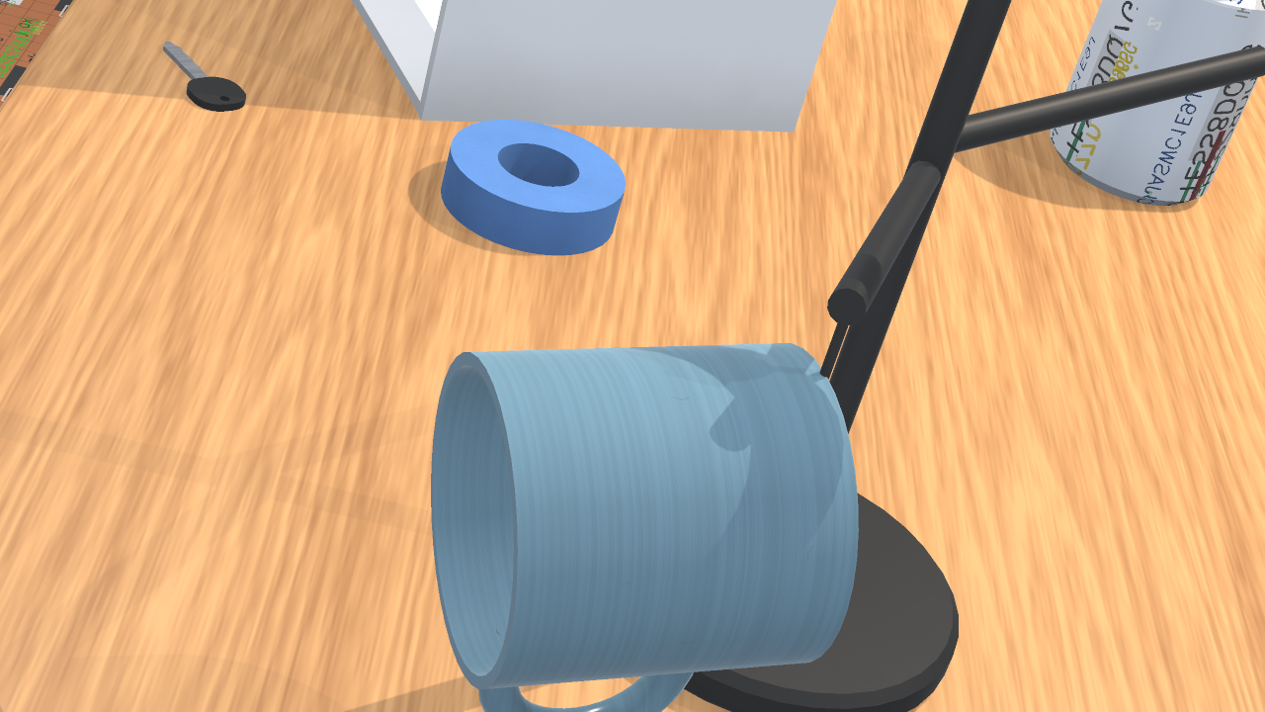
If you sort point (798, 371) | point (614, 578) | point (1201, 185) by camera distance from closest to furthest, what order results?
1. point (614, 578)
2. point (798, 371)
3. point (1201, 185)

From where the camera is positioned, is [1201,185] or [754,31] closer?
[754,31]

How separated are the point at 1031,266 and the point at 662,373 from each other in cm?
44.3

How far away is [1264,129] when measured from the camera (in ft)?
3.50

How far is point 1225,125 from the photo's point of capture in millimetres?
938

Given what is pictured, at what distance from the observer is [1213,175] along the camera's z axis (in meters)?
0.96

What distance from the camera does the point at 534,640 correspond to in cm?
44.7

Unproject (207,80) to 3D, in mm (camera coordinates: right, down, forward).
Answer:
(-167, -108, 827)

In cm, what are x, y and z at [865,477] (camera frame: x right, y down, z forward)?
(7.9, 4.1, 71.8)

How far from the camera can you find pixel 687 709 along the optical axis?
23.54 inches

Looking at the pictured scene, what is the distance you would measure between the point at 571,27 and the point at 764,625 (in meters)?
0.43

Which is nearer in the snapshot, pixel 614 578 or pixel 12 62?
pixel 614 578

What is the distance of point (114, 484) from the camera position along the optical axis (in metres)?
0.62

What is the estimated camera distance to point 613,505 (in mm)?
445

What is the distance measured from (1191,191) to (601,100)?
0.28 metres

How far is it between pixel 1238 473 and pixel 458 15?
346 mm

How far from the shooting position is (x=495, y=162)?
797 mm

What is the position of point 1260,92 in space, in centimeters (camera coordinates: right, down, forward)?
(33.1, -13.9, 110.9)

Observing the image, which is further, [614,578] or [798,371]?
[798,371]

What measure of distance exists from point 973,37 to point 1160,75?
90 mm

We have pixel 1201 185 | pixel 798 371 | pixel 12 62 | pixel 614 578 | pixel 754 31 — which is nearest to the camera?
pixel 614 578

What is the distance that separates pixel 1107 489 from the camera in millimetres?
749
